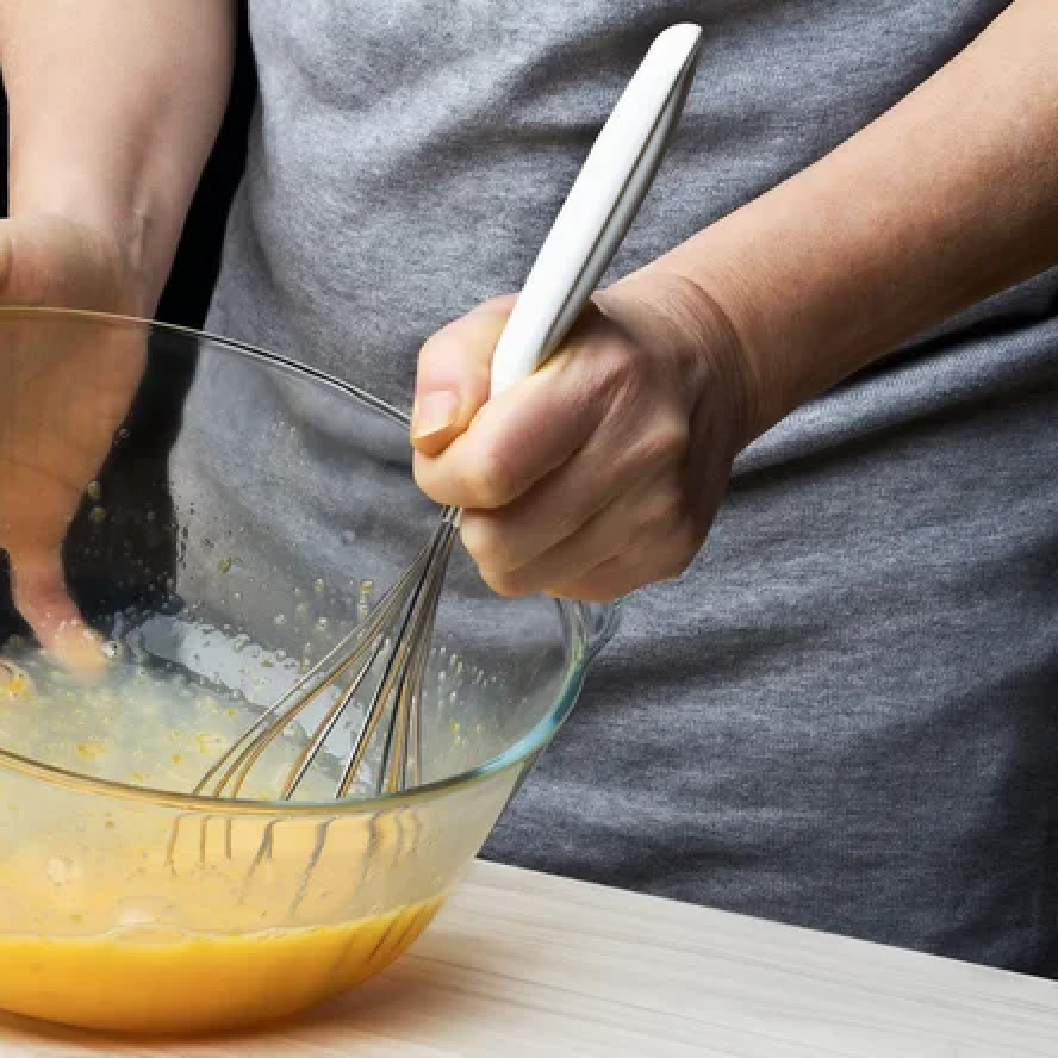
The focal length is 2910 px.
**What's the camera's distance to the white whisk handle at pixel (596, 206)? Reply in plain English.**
29.6 in, roughly.

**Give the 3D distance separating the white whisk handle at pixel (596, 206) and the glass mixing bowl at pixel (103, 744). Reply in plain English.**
About 9.4 in.

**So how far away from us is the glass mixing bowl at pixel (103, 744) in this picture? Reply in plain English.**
34.6 in, roughly.

